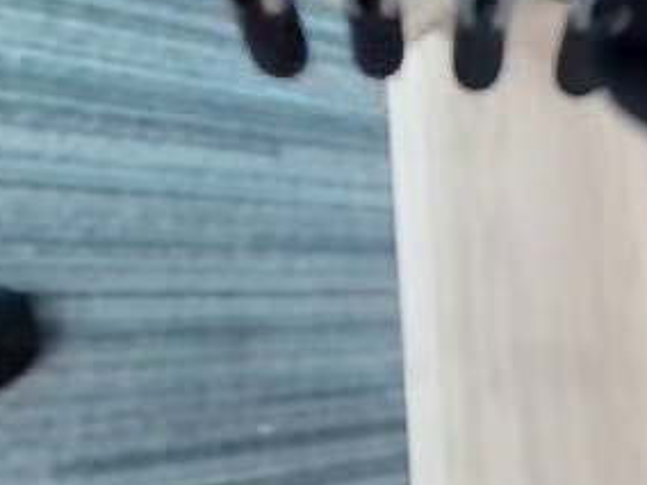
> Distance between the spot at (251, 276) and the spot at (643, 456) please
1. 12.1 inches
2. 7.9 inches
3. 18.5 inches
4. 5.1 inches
1
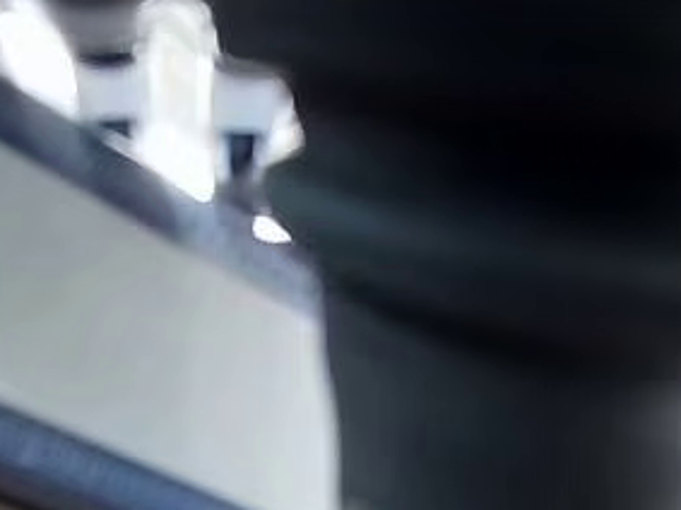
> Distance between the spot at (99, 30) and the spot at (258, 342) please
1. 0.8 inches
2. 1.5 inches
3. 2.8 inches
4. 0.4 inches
2
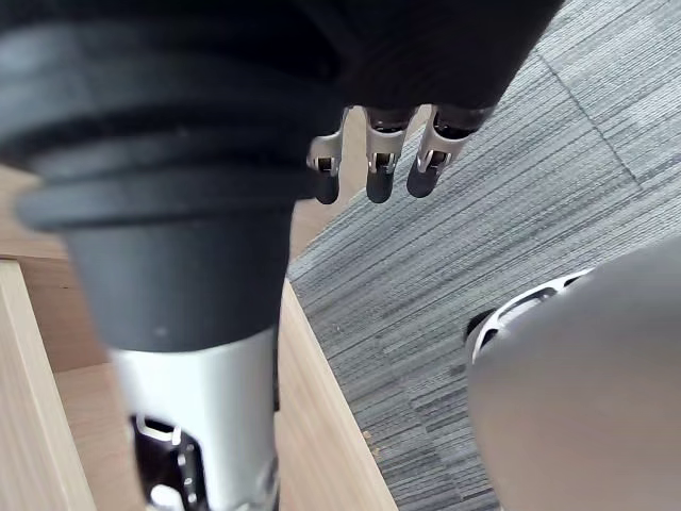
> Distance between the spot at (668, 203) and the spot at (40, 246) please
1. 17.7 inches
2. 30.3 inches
2
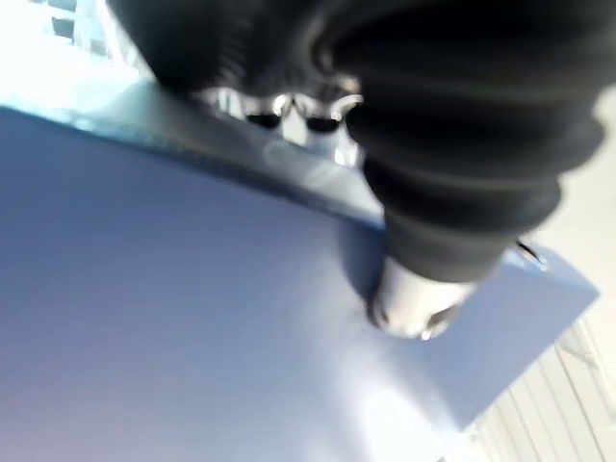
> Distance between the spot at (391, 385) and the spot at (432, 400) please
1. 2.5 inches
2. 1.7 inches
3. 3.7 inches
2
